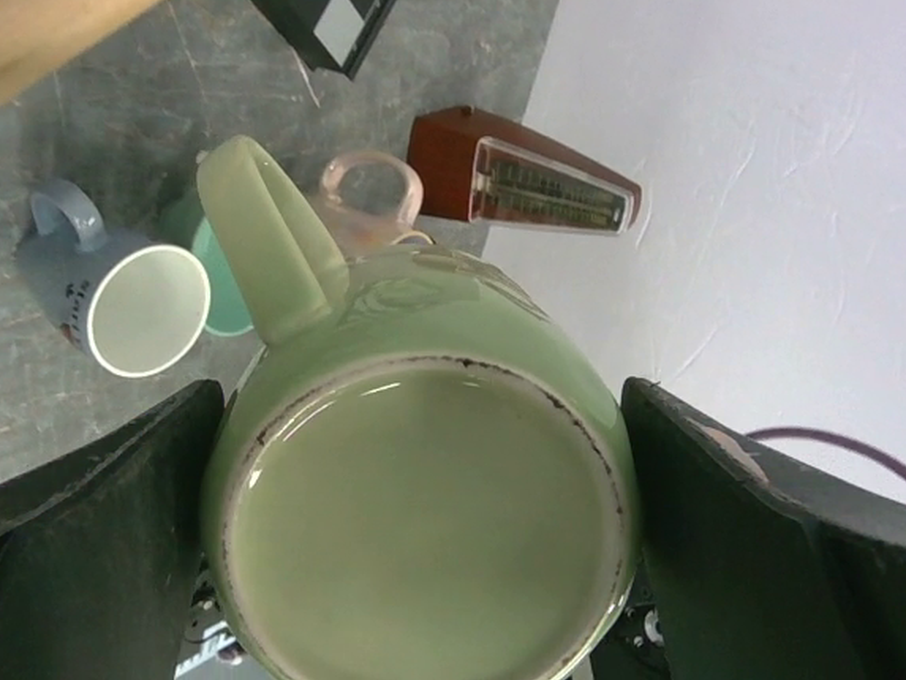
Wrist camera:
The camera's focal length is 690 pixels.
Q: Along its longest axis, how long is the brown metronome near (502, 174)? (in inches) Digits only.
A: 8.0
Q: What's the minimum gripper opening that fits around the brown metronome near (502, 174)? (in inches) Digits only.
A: 3.4
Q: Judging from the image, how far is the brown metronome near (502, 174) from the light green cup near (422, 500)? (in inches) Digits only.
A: 20.3
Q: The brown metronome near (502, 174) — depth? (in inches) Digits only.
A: 23.8
